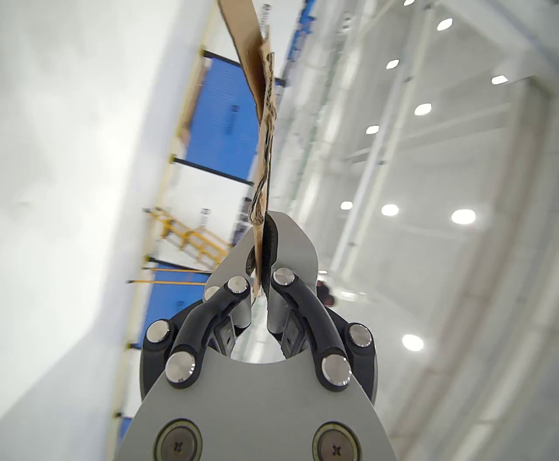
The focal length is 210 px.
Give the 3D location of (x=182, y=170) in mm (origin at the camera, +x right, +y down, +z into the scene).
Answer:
(-1119, -711, 2753)

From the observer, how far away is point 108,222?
0.441 metres

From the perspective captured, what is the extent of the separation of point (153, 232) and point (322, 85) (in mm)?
5006

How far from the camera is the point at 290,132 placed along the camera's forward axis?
5.140 meters

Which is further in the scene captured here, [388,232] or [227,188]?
[388,232]

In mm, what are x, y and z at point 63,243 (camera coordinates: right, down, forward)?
(-324, 31, 324)

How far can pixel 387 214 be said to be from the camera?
4.285 meters

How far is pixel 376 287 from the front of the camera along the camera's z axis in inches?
169.23

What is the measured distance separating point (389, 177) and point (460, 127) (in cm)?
149.7

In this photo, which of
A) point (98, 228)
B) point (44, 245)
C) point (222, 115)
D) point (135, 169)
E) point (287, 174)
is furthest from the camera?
point (287, 174)

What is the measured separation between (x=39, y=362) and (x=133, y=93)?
0.499 meters

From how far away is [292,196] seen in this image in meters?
5.350

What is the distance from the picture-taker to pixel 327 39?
4550mm

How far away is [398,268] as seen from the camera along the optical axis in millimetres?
4156

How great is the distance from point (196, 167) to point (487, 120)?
425.7 centimetres

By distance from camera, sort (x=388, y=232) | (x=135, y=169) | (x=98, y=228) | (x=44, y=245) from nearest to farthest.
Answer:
(x=44, y=245) → (x=98, y=228) → (x=135, y=169) → (x=388, y=232)

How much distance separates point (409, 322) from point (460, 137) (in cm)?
367.3

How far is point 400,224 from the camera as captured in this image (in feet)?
13.522

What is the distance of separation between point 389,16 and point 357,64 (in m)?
1.045

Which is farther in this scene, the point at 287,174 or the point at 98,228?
the point at 287,174

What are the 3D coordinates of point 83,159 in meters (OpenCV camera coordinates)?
(-0.286, -0.102, 0.319)

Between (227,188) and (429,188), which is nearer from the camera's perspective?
(227,188)

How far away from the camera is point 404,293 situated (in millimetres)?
4185
